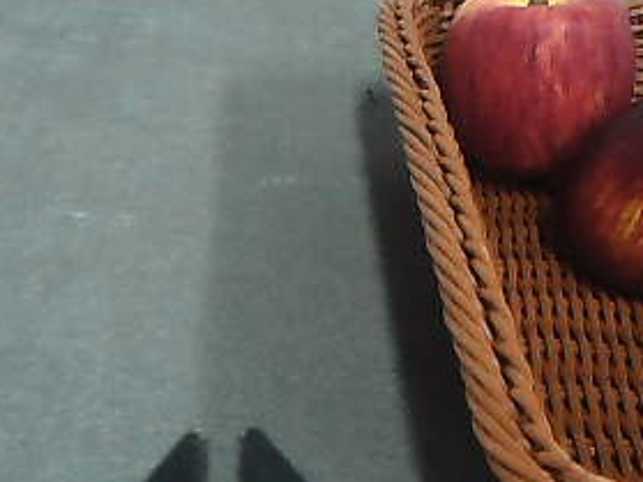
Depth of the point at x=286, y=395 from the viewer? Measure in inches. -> 12.2 inches
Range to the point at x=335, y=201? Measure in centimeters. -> 40.4 centimeters
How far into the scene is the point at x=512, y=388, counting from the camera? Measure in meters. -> 0.229 meters
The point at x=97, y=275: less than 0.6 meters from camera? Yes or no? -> yes
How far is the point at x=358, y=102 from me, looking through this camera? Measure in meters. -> 0.478 meters
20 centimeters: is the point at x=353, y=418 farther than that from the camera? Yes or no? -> yes
